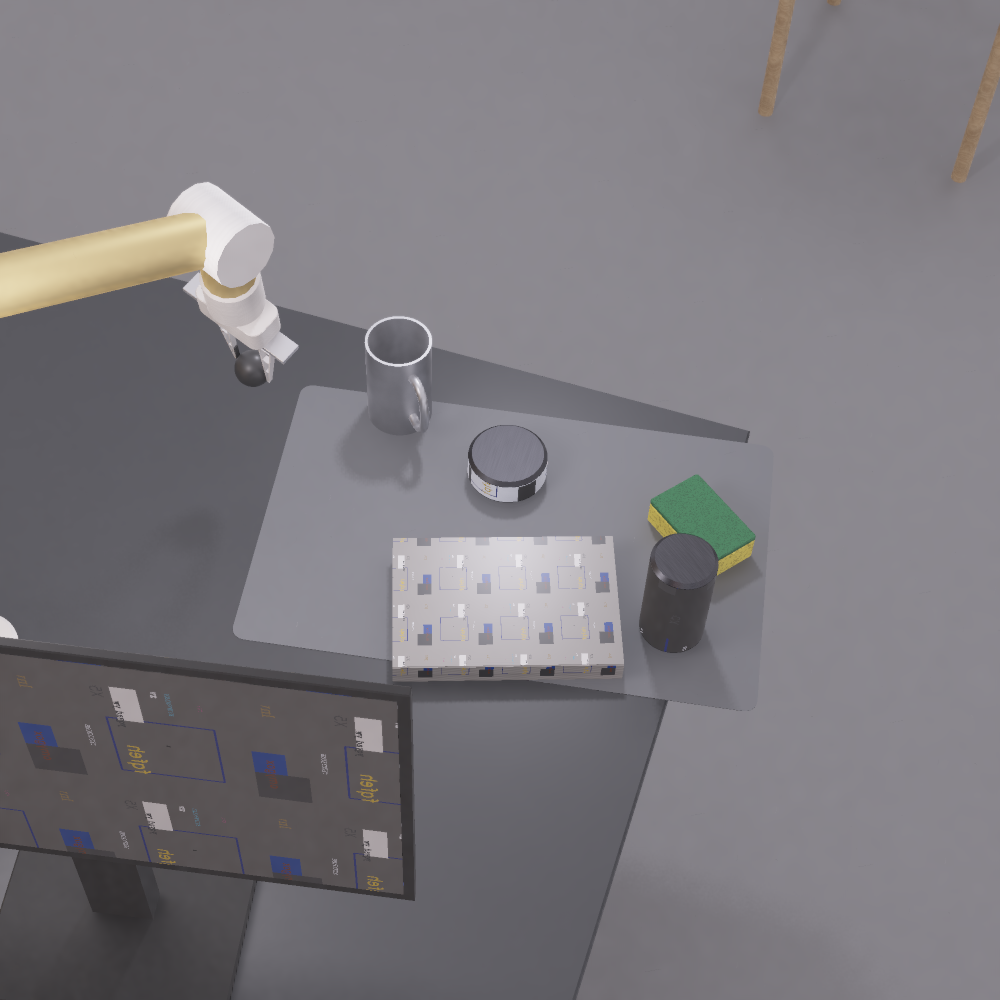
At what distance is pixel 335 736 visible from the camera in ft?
3.96

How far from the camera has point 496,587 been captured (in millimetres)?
1743

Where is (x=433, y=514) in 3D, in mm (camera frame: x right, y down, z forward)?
(-70, 15, 1829)

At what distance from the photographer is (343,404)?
191.6 centimetres

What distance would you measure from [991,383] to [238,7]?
1630mm

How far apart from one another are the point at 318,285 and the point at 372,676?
4.495 feet

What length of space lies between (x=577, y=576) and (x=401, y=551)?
182mm

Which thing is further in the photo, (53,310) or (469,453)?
(53,310)

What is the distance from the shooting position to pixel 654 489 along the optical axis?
6.095 ft

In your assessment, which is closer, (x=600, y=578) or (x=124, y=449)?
(x=600, y=578)

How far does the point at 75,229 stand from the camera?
3.02 meters

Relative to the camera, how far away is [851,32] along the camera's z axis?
3409mm

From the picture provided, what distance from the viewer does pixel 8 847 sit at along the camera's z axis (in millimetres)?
1428

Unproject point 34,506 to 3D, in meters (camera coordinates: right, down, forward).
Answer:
(-0.491, 0.007, 1.820)

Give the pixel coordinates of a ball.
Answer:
(250, 369)

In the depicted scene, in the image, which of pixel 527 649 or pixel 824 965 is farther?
pixel 824 965

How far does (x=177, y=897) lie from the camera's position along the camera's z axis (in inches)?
61.08

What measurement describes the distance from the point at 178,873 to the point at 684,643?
0.54 m
